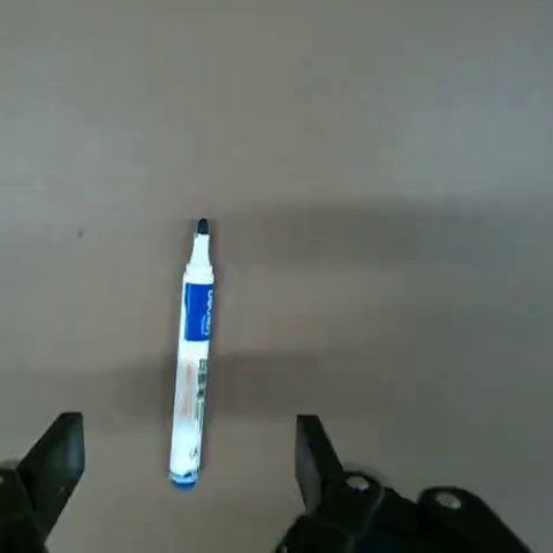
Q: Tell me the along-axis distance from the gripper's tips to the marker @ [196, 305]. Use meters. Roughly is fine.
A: Estimated 0.06 m.
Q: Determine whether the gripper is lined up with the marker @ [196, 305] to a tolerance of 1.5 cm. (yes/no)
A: No
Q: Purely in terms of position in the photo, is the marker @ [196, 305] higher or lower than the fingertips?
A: The marker @ [196, 305] is higher in the photo.
